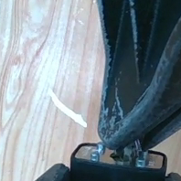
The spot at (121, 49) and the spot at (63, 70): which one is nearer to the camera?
spot at (121, 49)
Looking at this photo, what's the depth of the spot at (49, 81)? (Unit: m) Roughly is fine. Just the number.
0.26
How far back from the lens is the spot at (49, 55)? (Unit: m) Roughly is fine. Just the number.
0.26
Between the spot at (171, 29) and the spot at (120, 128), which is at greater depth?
spot at (120, 128)
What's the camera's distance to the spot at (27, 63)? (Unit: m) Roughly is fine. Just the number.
0.26
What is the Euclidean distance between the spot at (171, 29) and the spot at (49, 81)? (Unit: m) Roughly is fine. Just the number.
0.17
